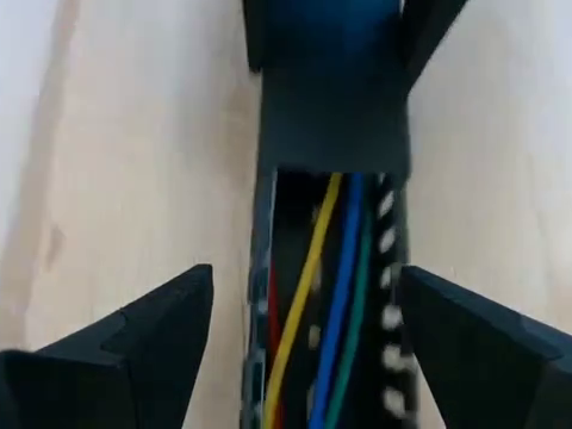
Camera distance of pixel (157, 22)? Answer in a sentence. Judging by eye, pixel (157, 22) is 0.195 m from the camera.
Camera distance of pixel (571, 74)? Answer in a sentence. Judging by eye, pixel (571, 74) is 0.207 m from the camera.
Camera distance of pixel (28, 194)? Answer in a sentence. Judging by eye, pixel (28, 194) is 0.159 m from the camera.
